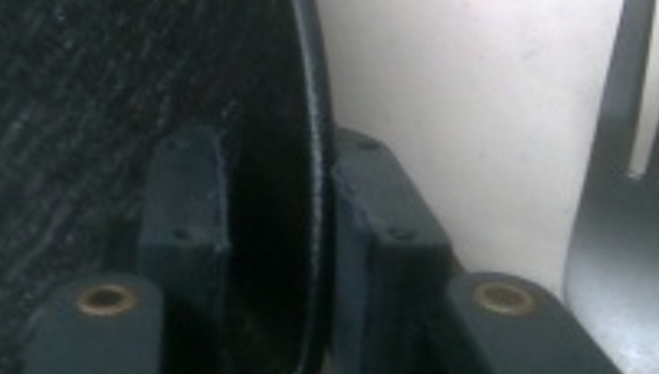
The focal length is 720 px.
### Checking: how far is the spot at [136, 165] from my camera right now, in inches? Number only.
5.1

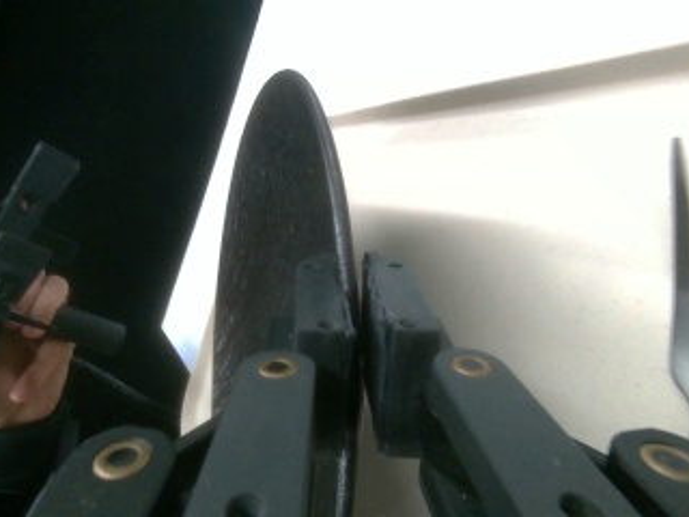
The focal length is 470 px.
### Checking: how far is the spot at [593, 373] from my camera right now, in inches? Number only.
5.5

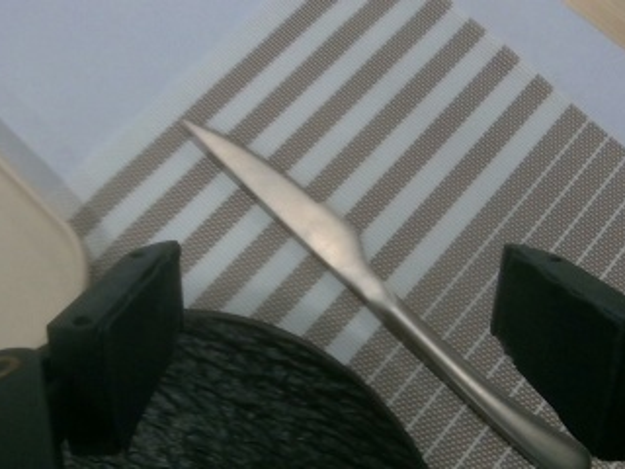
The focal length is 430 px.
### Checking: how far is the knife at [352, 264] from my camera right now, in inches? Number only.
7.8

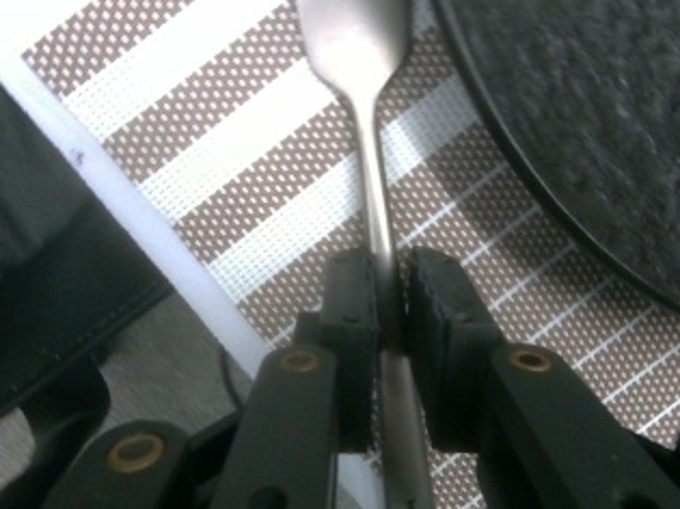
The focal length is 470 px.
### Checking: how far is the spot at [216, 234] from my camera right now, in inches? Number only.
4.2

